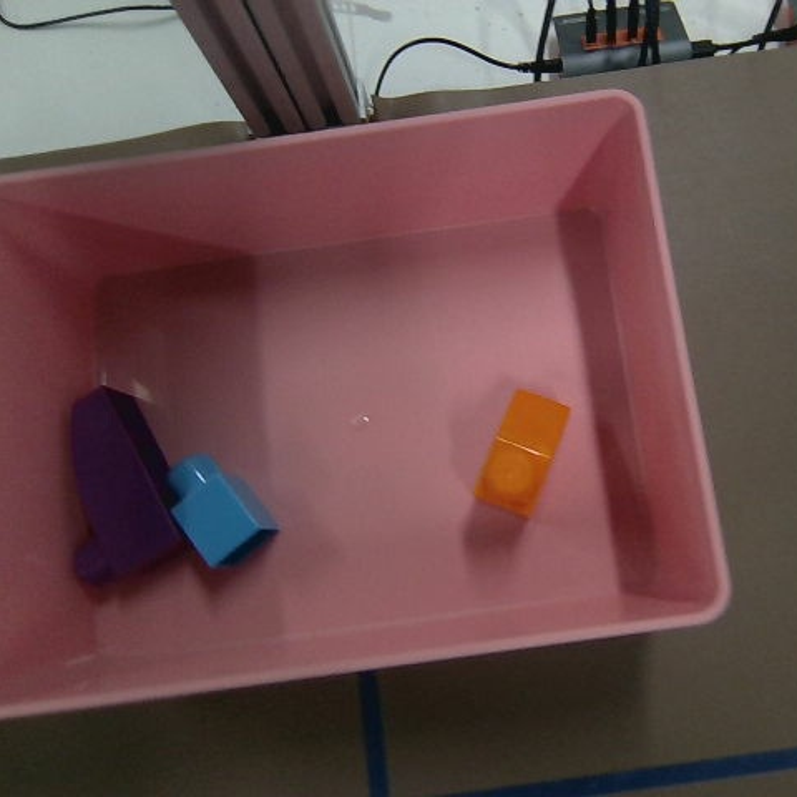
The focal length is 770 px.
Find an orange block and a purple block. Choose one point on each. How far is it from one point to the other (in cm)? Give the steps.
Orange block: pixel (518, 464), depth ≈ 36.4 cm
Purple block: pixel (120, 460), depth ≈ 39.4 cm
Difference in the image plane ≈ 20.4 cm
Depth difference = 39.4 − 36.4 = 3.0 cm
Straight-line distance = √(difference in the image plane² + depth difference²) = √(20.4² + 3.0²) = 20.6 cm
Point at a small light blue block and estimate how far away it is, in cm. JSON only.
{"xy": [220, 510], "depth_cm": 38.6}
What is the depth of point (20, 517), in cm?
36.5
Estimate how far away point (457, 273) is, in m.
0.446
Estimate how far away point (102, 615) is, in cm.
40.9
